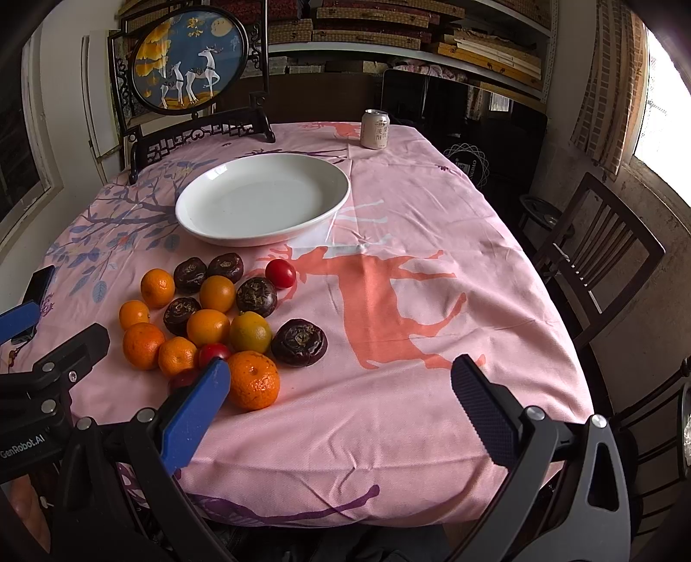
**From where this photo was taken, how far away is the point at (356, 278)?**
275 millimeters from the camera.

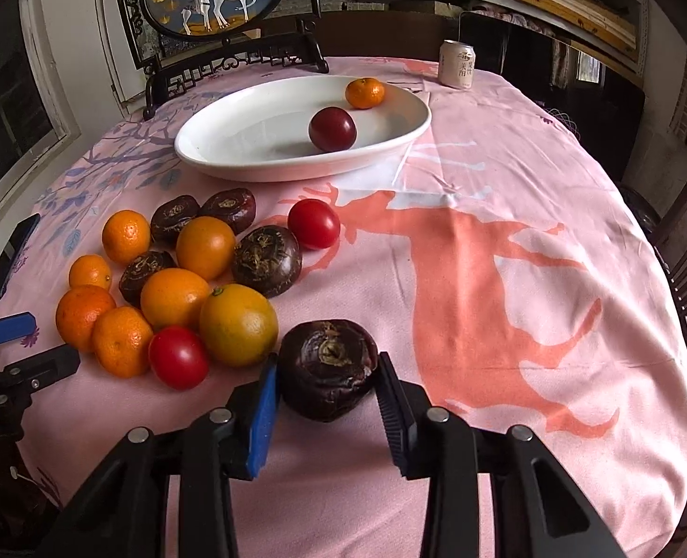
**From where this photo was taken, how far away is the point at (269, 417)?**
86 millimeters from the camera.

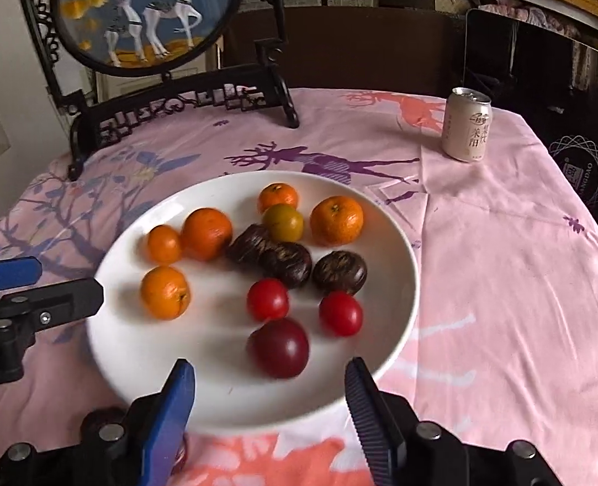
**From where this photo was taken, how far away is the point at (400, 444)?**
68 millimeters from the camera.

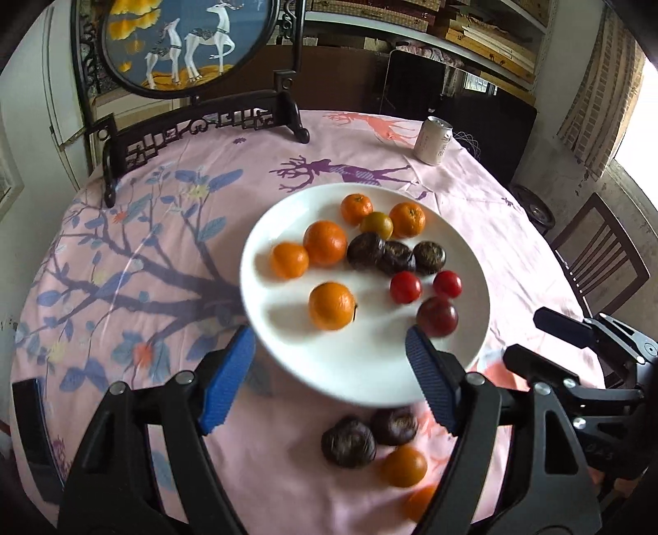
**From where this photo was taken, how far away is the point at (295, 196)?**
278 millimeters from the camera.

